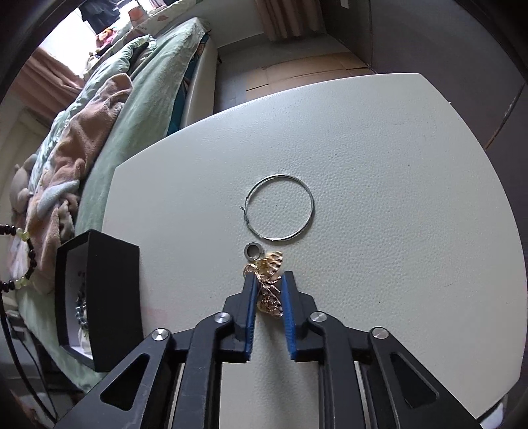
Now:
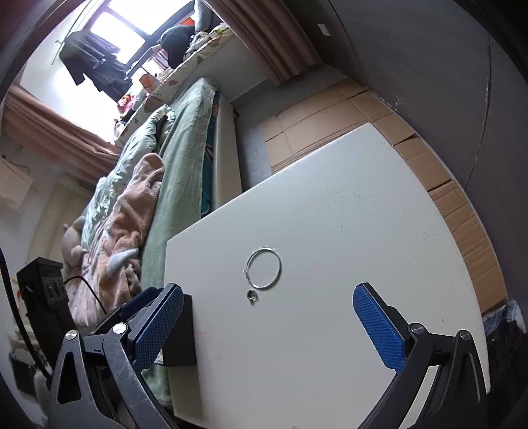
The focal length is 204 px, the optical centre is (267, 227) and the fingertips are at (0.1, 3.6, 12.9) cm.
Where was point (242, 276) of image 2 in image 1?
[235, 218]
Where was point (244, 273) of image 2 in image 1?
[241, 212]
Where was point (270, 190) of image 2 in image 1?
[286, 103]
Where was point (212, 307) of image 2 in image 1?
[173, 267]
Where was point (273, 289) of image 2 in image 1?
[298, 244]
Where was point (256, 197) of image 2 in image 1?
[264, 108]
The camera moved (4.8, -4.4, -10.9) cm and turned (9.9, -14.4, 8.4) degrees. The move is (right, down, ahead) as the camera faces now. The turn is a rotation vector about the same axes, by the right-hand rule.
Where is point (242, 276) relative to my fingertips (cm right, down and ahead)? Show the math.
Match in image 1: (235, 218)
Lens distortion: small
Without the rotation = (235, 218) rotated by (-9.9, 14.4, -8.4) degrees = (288, 254)
Shift in x = 288 - 242 = 46 px
Pixels from centre = 288 - 267 = 21 px
Depth = (focal length · move right - pixels from centre · move ahead) / shift = (204 · 4.8 - 21 · (-10.9)) / 46 = (979.2 - (-228.9)) / 46 = 1208.1 / 46 = 26.3 cm
Right of the camera ≈ -3.3 cm
Down from the camera ≈ 6.5 cm
Offset = (right, down, depth) - fingertips = (-3.3, 6.5, 26.3) - (0.1, 3.6, 12.9) = (-3.4, 2.9, 13.4) cm
Would closing now pinch that exact spot? no
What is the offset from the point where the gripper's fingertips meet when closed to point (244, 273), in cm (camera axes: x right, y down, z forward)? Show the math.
Match in image 1: (241, 212)
Lens distortion: small
Without the rotation = (241, 212) rotated by (-9.9, 14.4, -8.4) degrees = (293, 248)
Shift in x = 293 - 244 = 49 px
Pixels from centre = 293 - 267 = 26 px
Depth = (focal length · move right - pixels from centre · move ahead) / shift = (204 · 4.8 - 26 · (-10.9)) / 49 = (979.2 - (-283.4)) / 49 = 1262.6 / 49 = 25.8 cm
Right of the camera = (x - centre x) · depth / focal length = (244 - 267) · 25.8 / 204 = -2.9 cm
Down from the camera = (y - centre y) · depth / focal length = (273 - 227) · 25.8 / 204 = 5.8 cm
Offset = (right, down, depth) - fingertips = (-2.9, 5.8, 25.8) - (0.1, 3.6, 12.9) = (-3.0, 2.2, 12.9) cm
Would closing now pinch that exact spot? no
